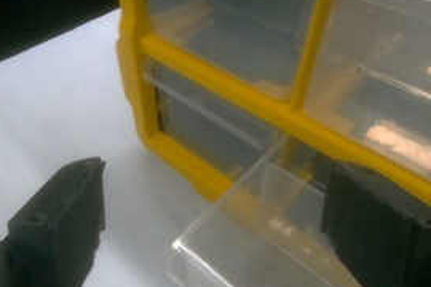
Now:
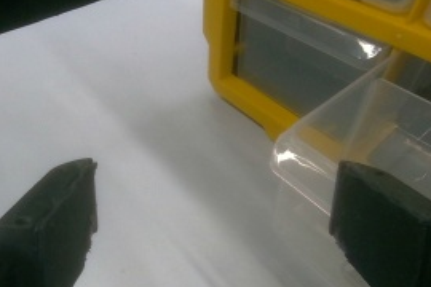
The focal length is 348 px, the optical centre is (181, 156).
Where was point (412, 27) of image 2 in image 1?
[294, 117]
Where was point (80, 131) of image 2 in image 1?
[13, 201]
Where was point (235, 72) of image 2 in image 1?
[161, 128]
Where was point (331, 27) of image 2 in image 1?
[230, 107]
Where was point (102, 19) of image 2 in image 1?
[36, 69]
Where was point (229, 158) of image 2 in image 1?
[159, 219]
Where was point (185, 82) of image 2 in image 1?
[118, 135]
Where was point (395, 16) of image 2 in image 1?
[280, 104]
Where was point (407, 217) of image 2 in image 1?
on the gripper
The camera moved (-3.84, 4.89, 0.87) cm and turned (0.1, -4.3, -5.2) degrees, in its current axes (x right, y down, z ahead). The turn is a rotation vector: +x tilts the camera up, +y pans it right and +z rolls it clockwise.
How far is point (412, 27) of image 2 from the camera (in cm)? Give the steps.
Same point in image 1: (294, 117)
Lens distortion: small
Without the rotation = (294, 117) rotated by (-0.1, 4.3, 5.2) degrees = (327, 128)
Parallax in y = 128 − 27 = 101 px
Pixels from centre = 128 − 156 = -28 px
Depth = (focal length × move down − pixels from centre × move ahead) ÷ parallax = (348 × 4.89 − (-28) × 0.87) ÷ 101 = (1701.72 − (-24.36)) ÷ 101 = 1726.08 ÷ 101 = 17.1 cm
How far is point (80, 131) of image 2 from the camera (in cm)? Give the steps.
Same point in image 1: (13, 201)
Lens distortion: small
Without the rotation = (13, 201) rotated by (-0.1, 4.3, 5.2) degrees = (41, 186)
Parallax in y = 186 − 131 = 55 px
Pixels from centre = 186 − 156 = 30 px
Depth = (focal length × move down − pixels from centre × move ahead) ÷ parallax = (348 × 4.89 − 30 × 0.87) ÷ 55 = (1701.72 − 26.1) ÷ 55 = 1675.62 ÷ 55 = 30.5 cm
